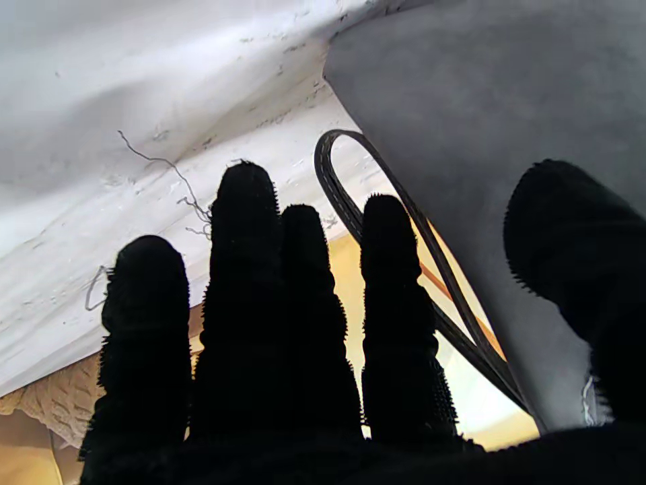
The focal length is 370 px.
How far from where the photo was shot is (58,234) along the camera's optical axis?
17.7cm

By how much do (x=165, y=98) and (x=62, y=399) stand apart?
0.518 metres

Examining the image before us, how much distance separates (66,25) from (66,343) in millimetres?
383

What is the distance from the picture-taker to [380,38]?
13.5 cm

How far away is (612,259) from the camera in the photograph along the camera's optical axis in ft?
0.203

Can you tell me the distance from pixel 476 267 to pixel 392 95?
6.6 cm

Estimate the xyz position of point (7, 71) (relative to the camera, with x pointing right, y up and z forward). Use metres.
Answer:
(-0.082, 0.045, 0.092)

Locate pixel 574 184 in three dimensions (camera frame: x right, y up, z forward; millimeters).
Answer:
(51, 12, 75)

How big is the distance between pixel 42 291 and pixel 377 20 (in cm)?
24.8

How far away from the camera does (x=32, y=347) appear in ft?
1.085

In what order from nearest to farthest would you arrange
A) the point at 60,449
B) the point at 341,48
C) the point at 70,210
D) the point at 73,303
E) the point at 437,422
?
the point at 437,422 → the point at 341,48 → the point at 70,210 → the point at 73,303 → the point at 60,449

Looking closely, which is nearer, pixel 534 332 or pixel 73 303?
pixel 534 332

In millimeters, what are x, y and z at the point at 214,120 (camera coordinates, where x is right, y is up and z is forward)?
(-46, 52, 155)

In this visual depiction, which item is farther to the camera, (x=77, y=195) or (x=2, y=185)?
(x=77, y=195)

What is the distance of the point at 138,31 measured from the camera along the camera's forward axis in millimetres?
101

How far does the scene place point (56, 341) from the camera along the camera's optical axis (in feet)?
1.152

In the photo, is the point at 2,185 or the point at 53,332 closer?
the point at 2,185

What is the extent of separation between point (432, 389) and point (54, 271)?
8.69 inches

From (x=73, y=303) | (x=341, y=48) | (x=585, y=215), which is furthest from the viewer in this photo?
(x=73, y=303)

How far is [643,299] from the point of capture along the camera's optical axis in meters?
0.056

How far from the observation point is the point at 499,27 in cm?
13.0

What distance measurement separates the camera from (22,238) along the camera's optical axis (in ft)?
0.544

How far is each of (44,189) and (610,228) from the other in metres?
0.179
